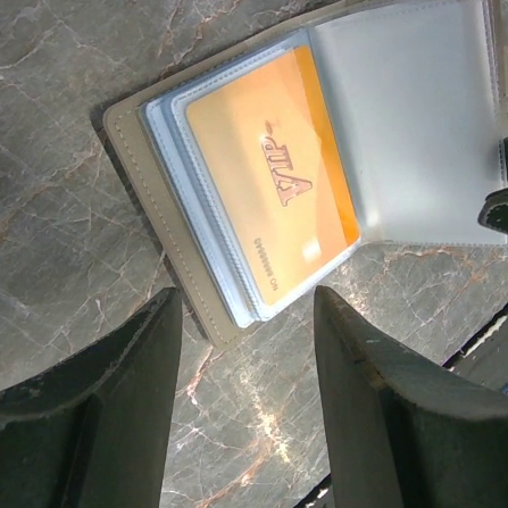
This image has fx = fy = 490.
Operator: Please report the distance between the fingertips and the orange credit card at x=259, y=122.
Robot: roughly 62 mm
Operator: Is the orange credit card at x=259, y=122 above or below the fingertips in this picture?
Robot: above
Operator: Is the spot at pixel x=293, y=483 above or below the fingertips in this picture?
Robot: below
